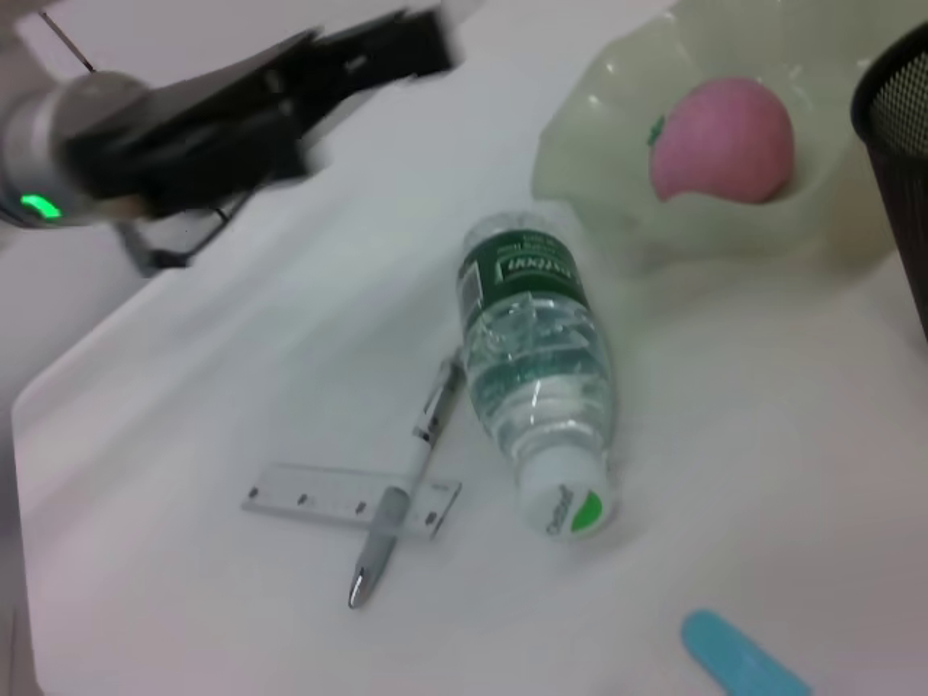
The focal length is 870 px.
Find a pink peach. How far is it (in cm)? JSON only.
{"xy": [721, 138], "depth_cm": 38.7}
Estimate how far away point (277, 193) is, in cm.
79.3
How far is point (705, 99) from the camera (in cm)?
39.7
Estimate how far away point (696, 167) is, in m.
0.395
